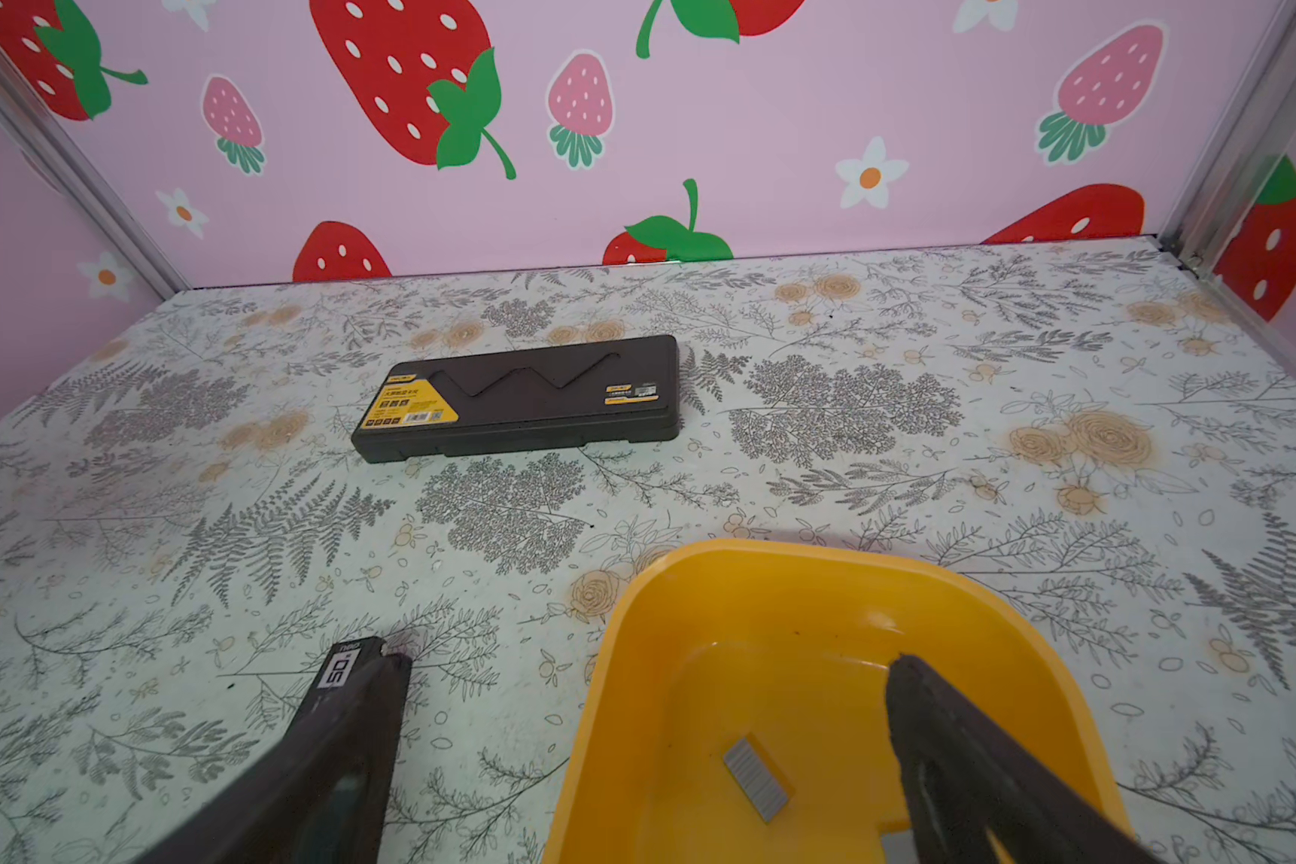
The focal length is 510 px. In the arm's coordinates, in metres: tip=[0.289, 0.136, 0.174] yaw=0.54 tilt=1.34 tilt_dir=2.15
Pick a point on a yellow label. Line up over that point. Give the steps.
Yellow label: pixel (410, 404)
Spot straight below the gripper: below the picture
Gap right in the picture ≈ -0.202 m
Gap up in the picture ≈ 0.260 m
Picture right, in the arm's axes = (cos(yaw), sin(yaw)) = (cos(0.54), sin(0.54)) = (0.858, 0.514)
Picture up, in the arm's axes = (-sin(yaw), cos(yaw)) = (-0.514, 0.858)
Move = gap right * picture right + gap up * picture up = -0.202 * (0.858, 0.514) + 0.260 * (-0.514, 0.858) = (-0.307, 0.119) m
New position = tip + move = (0.289, 0.136) + (-0.307, 0.119) = (-0.018, 0.255) m
Length of the move = sqrt((-0.307)^2 + 0.119^2) = 0.329 m
Lined up before the move (within 0.02 m)? 0.329 >= 0.02, so no
